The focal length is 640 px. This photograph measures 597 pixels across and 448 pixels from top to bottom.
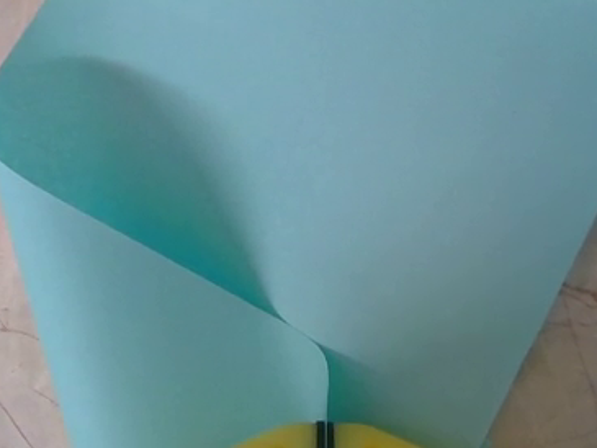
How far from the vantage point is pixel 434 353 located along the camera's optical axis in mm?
87

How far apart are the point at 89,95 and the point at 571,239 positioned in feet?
0.266

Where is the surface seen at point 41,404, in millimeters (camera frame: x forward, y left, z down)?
(124, 49, 35)

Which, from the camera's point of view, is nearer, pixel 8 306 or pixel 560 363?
pixel 560 363

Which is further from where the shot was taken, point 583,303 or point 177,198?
point 177,198

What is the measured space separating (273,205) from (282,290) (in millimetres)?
13

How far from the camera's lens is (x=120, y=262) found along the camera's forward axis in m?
0.110

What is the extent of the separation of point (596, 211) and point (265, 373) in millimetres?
53

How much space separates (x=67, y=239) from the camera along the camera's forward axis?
115 millimetres

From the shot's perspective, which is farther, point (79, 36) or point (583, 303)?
point (79, 36)

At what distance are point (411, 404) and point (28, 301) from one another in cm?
7.6

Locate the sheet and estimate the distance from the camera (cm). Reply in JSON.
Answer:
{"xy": [440, 69], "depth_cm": 8.4}

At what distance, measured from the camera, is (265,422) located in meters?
0.099

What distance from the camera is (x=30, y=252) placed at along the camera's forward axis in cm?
12.1

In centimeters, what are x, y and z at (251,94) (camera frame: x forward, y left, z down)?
(9.7, 0.7, -2.0)

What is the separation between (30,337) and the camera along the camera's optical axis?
125 millimetres

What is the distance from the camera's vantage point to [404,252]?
8.8 cm

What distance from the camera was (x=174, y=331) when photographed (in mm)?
106
